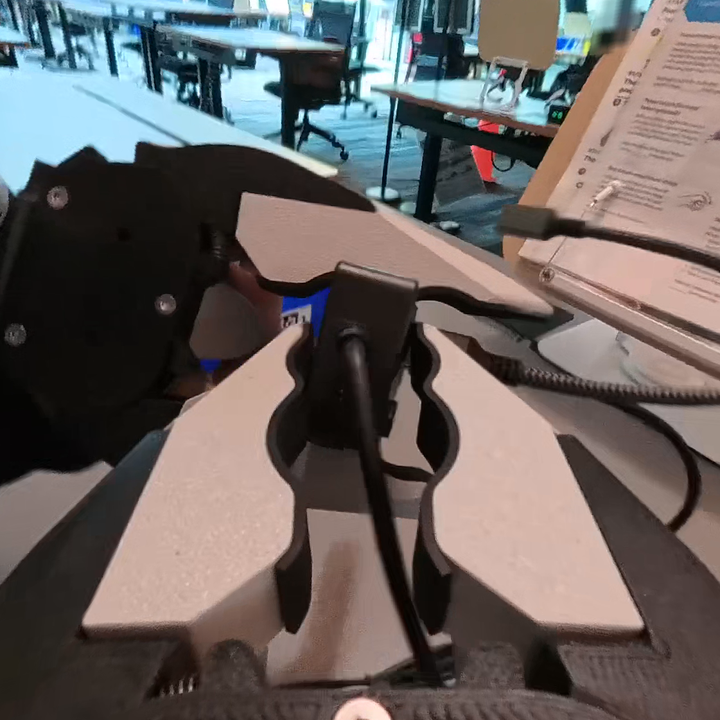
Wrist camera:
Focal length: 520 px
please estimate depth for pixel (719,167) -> 395 millimetres
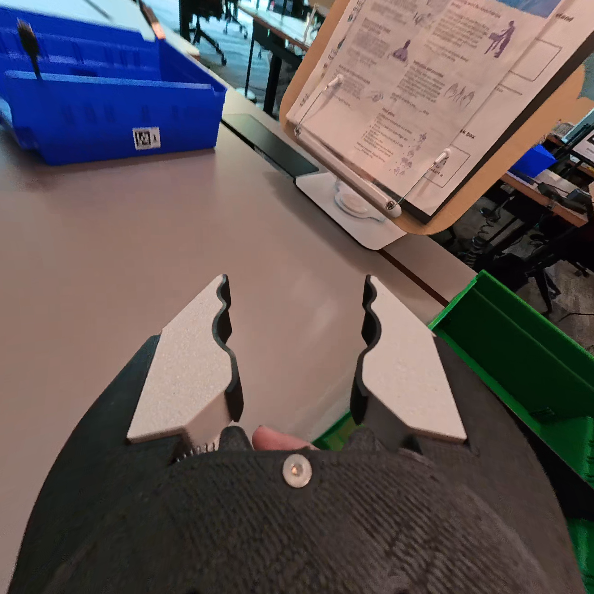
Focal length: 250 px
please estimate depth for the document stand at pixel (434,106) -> 323 millimetres
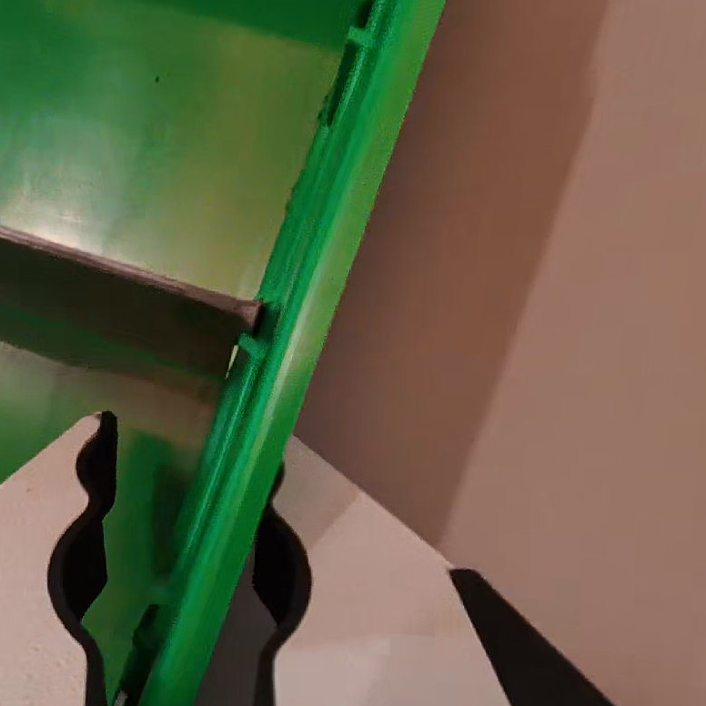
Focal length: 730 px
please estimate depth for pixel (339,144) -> 100 millimetres
